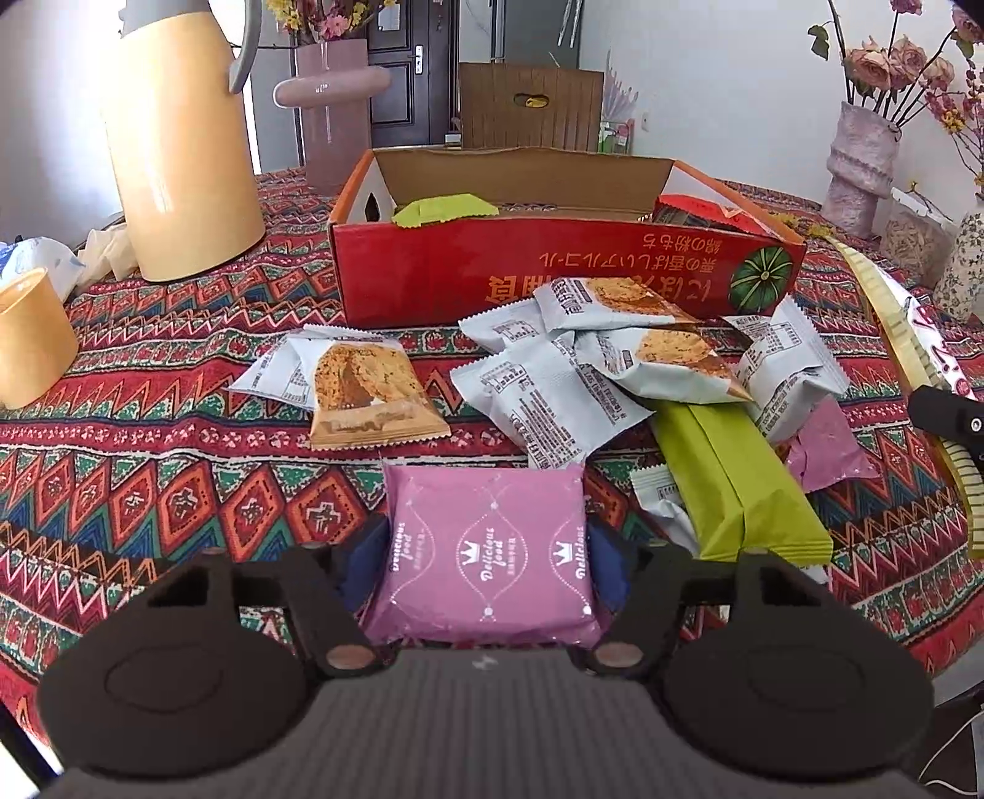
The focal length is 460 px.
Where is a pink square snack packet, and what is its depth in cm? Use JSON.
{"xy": [489, 546], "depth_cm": 12.5}
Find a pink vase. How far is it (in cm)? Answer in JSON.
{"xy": [332, 105], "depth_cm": 43.4}
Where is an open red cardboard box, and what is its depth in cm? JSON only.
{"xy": [554, 271], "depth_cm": 25.8}
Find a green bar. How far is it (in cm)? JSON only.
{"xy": [733, 479], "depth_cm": 14.1}
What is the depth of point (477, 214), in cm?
22.8
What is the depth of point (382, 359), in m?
0.217
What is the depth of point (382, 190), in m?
0.389
